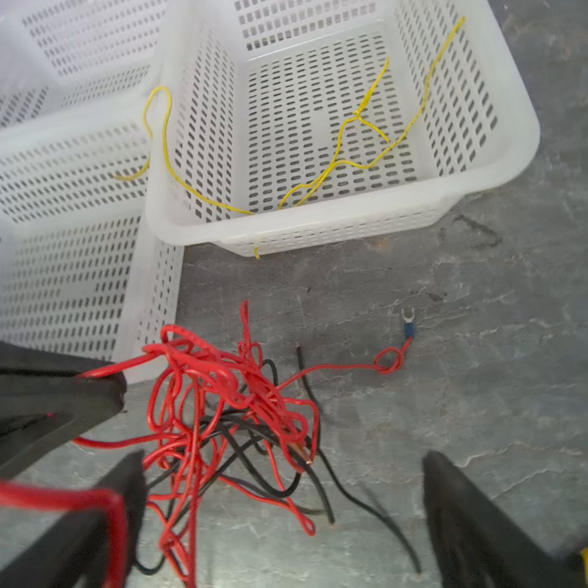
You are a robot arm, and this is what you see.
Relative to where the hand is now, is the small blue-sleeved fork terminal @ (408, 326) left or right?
right
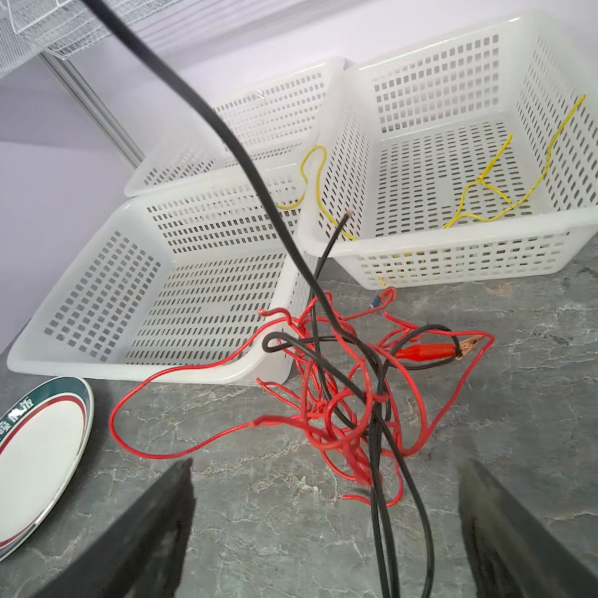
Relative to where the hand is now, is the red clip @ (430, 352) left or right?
right
